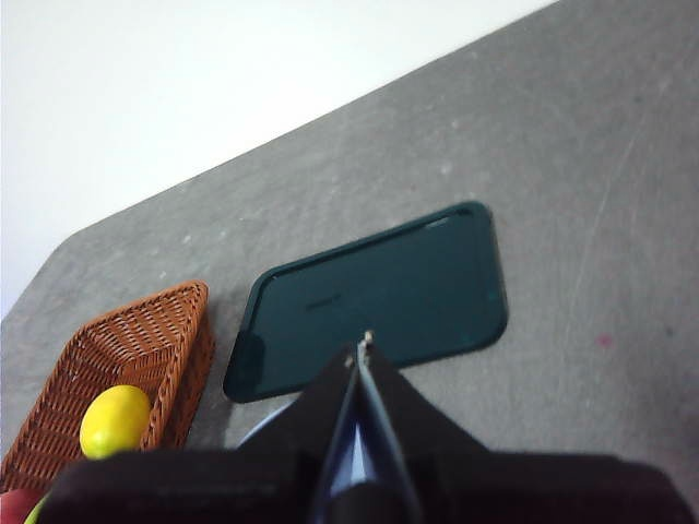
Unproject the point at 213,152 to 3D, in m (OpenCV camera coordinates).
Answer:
(-0.254, -0.190, 0.865)

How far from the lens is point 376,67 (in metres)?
0.75

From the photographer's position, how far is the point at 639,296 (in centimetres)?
33.2

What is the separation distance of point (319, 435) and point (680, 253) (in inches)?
13.48

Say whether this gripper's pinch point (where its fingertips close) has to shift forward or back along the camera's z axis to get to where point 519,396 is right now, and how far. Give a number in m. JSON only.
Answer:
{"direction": "forward", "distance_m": 0.205}

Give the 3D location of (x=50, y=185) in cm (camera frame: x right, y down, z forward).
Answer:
(-57.8, -14.2, 93.1)

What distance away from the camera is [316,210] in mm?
609

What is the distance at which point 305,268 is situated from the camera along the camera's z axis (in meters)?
0.53

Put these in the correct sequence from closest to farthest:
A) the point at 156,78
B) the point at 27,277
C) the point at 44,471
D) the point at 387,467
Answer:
the point at 387,467 < the point at 44,471 < the point at 156,78 < the point at 27,277

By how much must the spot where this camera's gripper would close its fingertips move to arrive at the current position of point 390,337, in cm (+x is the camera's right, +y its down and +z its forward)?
(2.6, 3.4, 28.3)

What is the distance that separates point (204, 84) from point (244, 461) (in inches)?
32.16

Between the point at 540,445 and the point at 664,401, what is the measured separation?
7.5 centimetres

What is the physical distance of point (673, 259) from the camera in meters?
0.34

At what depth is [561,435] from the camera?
0.30 m

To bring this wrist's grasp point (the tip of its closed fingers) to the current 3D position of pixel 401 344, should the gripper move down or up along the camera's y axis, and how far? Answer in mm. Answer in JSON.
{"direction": "down", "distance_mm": 38}

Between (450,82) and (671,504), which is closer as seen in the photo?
(671,504)

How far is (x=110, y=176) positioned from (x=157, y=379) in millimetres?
540

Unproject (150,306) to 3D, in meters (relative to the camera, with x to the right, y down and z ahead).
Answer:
(-0.222, 0.049, 0.528)

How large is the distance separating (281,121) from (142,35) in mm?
233

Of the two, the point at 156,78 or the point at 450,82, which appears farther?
the point at 156,78

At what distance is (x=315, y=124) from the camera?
785mm

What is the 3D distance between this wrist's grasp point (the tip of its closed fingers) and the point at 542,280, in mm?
292

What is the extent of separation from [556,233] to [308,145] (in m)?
0.45

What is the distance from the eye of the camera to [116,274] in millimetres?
770

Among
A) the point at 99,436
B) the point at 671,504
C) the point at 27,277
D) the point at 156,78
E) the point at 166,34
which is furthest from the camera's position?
the point at 27,277

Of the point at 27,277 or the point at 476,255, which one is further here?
the point at 27,277

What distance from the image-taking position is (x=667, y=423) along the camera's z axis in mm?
275
